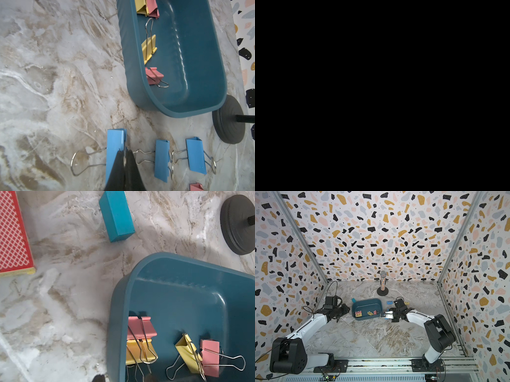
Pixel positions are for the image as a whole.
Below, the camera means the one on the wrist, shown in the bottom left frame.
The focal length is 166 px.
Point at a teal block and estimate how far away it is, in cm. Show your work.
Location: (116, 215)
Edge pixels: (103, 218), (129, 210)
Apparent size = sqrt((129 - 103)^2 + (218 - 210)^2) = 27 px
Real size ≈ 3.3 cm
Distance from the camera = focal length * real size / apparent size = 166 * 3.3 / 27 = 20.3 cm
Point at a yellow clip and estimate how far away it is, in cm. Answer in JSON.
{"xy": [186, 352], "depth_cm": 23.2}
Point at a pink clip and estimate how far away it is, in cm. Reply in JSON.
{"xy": [210, 357], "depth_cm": 25.3}
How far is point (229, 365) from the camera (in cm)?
25.0
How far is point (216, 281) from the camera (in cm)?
25.6
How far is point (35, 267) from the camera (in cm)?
17.3
